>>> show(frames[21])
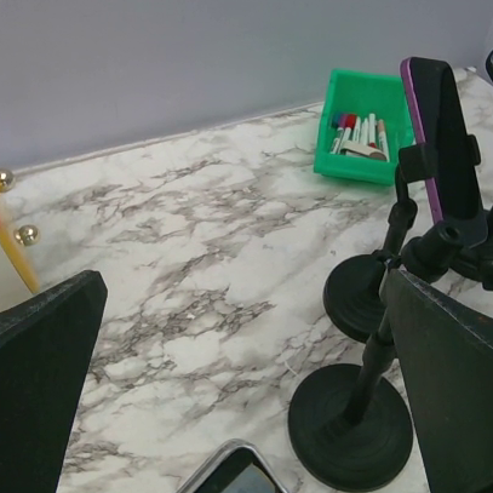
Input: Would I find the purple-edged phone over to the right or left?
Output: Right.
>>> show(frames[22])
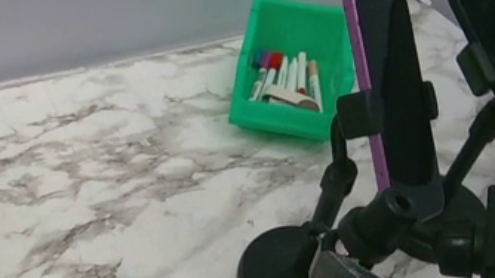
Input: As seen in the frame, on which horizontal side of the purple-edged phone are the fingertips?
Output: Left.
